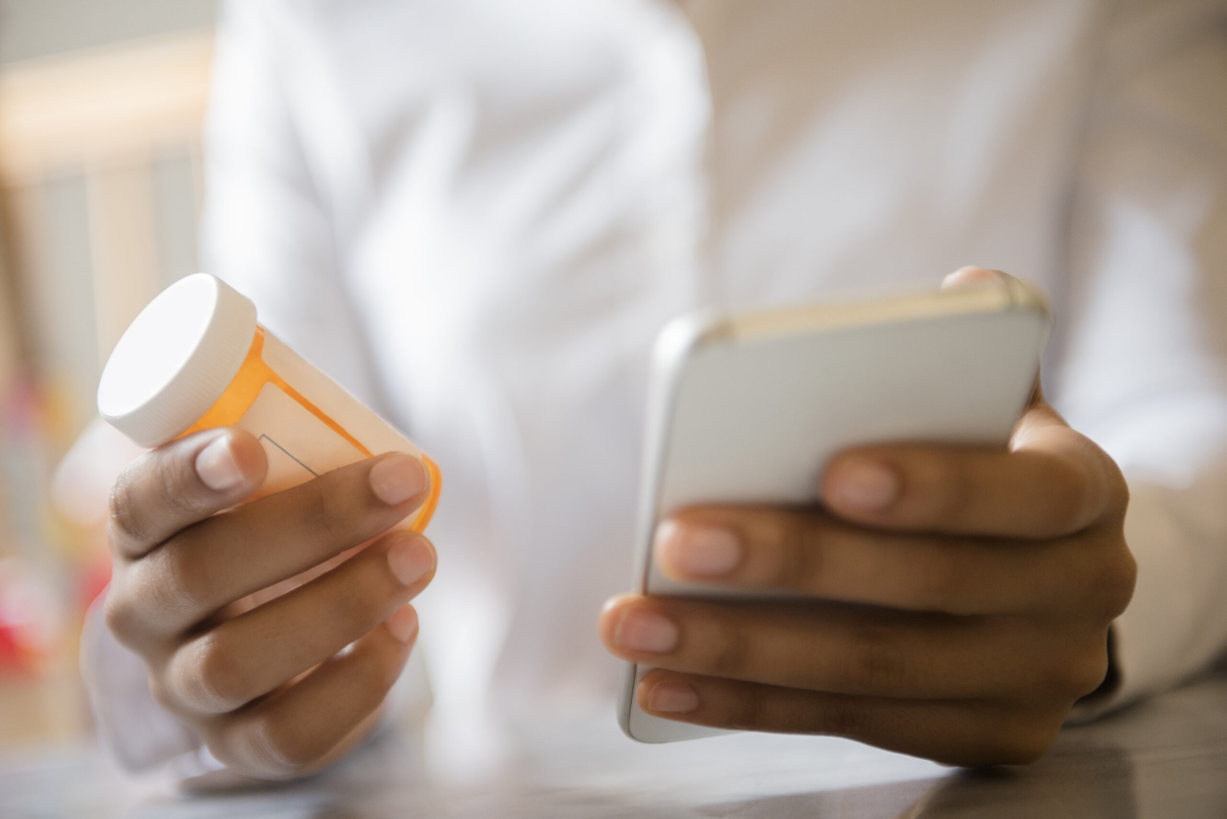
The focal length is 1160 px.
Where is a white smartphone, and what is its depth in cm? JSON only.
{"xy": [817, 409], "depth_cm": 20.1}
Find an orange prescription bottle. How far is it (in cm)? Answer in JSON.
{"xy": [238, 389], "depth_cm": 22.7}
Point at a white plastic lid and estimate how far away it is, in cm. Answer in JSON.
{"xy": [176, 359], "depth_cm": 22.1}
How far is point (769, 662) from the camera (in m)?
0.22
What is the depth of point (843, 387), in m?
0.20
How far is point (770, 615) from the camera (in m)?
0.22
